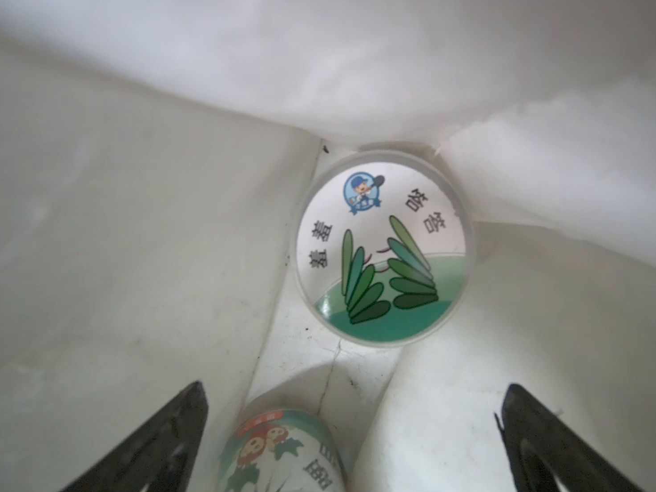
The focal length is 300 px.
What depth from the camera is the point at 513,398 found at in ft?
0.28

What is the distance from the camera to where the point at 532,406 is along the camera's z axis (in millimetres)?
78

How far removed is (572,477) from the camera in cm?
6.3

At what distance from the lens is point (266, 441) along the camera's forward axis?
18.1 cm

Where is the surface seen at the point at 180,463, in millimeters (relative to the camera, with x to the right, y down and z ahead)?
(-41, 57, 90)

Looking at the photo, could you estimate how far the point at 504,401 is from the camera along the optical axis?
9.3 cm

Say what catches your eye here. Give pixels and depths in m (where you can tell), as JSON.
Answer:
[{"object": "leaf-lidded jar", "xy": [383, 252]}, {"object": "picture-labelled jar", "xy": [284, 456], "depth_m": 0.173}]

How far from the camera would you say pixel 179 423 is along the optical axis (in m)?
0.09

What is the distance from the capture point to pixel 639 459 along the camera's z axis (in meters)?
0.12

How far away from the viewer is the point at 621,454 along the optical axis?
129mm
